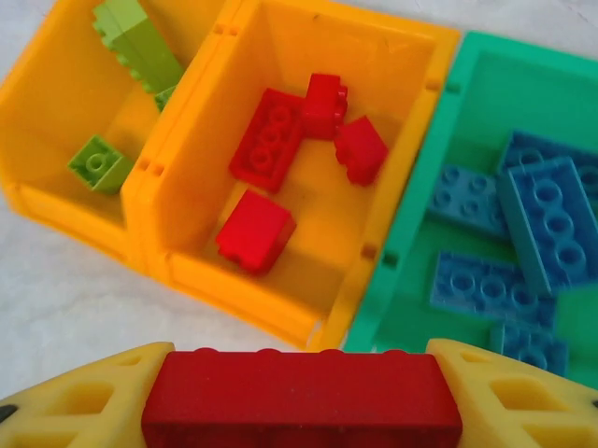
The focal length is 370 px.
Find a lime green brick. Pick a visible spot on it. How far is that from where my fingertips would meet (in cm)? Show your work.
Where the fingertips would meet: pixel (300, 363), depth ≈ 9.3 cm
Lime green brick: pixel (98, 163), depth ≈ 26.5 cm
Forward = object depth − fingertip depth = 26.5 − 9.3 = 17.2 cm
Right of the fingertips ≈ -14.4 cm
Down from the fingertips ≈ -8.0 cm
Total distance = √(forward² + right² + down²) = √(17.2² + (-14.4)² + (-8.0)²) = 23.8 cm
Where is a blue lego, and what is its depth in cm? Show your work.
Position in the image: (551, 221)
Edge pixels: (533, 164), (572, 287)
Apparent size = √((572 − 533)² + (287 − 164)²) = 129 px
True size ≈ 6.3 cm
Depth = focal length × true size / apparent size = 370 × 6.3 / 129 = 18.1 cm
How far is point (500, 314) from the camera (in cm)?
19.5
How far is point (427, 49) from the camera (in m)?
0.188
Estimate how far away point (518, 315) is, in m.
0.193
